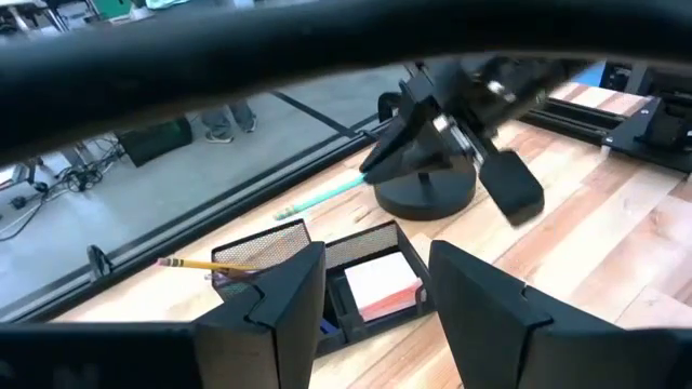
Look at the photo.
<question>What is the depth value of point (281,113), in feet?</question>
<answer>9.4 feet</answer>
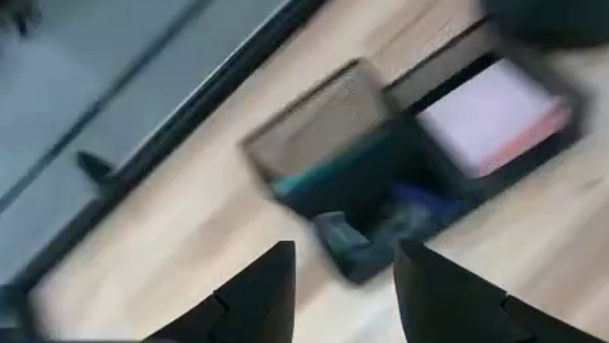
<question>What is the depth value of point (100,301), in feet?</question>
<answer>1.4 feet</answer>
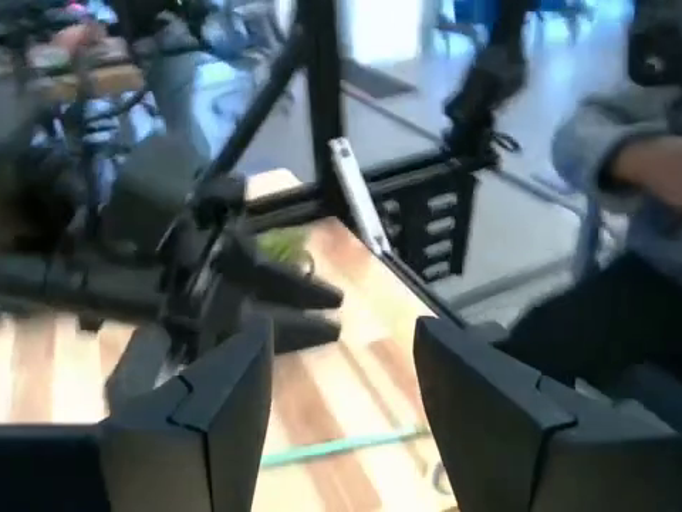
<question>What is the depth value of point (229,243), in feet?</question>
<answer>0.9 feet</answer>
